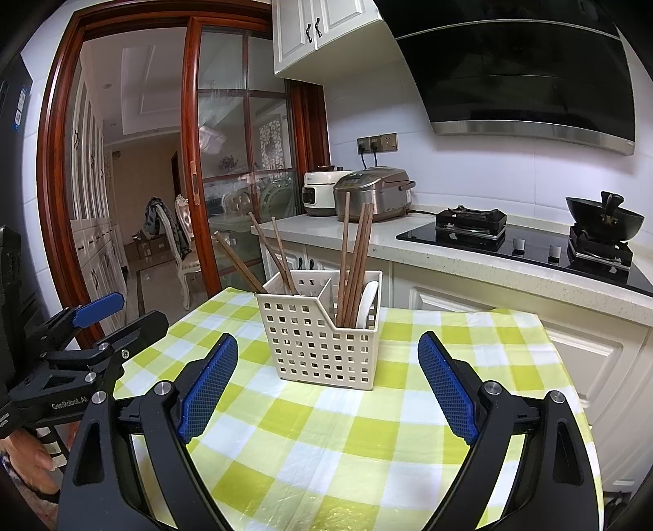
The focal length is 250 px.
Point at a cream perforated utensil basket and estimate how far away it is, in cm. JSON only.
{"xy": [311, 351], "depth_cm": 30.9}
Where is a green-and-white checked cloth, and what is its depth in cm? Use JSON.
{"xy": [296, 456], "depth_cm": 22.4}
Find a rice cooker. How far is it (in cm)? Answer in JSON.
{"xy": [318, 199], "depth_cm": 116.6}
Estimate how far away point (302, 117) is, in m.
1.36
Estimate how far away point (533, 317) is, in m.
0.40
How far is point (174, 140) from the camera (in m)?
3.97
